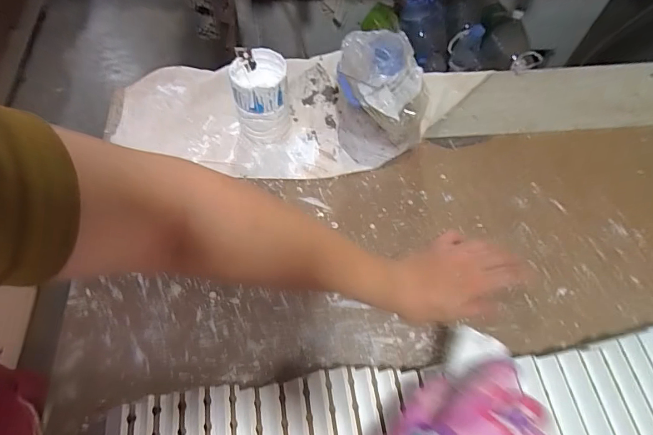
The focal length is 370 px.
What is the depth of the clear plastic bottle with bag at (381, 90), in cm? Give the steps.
Edges: (372, 31), (375, 167)
Physical size ≈ 15.7 cm
Size in pixels = √((375 - 372)² + (167 - 31)²) = 136 px
Depth = focal length · physical size / size in pixels = 370 · 15.7 / 136 = 42.7 cm
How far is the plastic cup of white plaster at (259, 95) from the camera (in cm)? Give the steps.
Edges: (255, 48), (262, 144)
Physical size ≈ 11.7 cm
Size in pixels = √((262 - 255)² + (144 - 48)²) = 96 px
Depth = focal length · physical size / size in pixels = 370 · 11.7 / 96 = 45.1 cm
